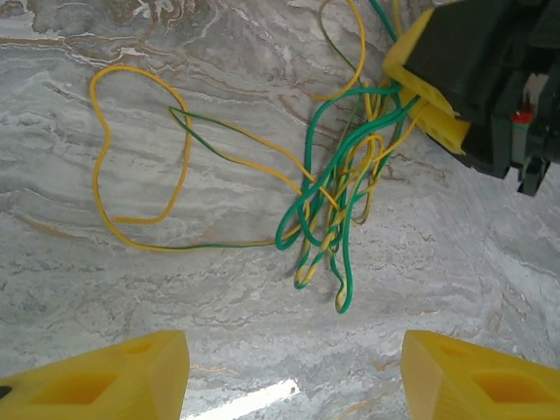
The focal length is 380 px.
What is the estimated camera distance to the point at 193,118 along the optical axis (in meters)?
0.18

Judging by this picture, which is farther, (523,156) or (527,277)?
(527,277)

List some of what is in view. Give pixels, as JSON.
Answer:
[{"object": "cables", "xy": [334, 207]}]

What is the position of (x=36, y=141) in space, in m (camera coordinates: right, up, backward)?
(-0.097, 0.027, -0.153)

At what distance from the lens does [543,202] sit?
0.33 metres

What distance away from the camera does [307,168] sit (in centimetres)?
21.2

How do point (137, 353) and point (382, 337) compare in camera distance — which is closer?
point (137, 353)

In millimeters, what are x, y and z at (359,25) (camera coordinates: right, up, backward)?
(53, 121, -248)

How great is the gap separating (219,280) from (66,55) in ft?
0.39

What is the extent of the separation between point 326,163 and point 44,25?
0.485 feet

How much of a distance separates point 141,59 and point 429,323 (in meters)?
0.22

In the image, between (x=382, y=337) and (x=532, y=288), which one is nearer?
(x=382, y=337)

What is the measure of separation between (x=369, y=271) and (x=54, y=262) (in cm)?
16.0

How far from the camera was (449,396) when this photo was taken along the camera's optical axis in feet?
0.22

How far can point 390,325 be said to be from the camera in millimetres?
226

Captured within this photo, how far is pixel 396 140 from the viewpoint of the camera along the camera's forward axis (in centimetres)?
24.8

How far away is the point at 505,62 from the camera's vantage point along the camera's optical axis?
174mm

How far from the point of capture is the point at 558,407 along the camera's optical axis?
0.06 meters
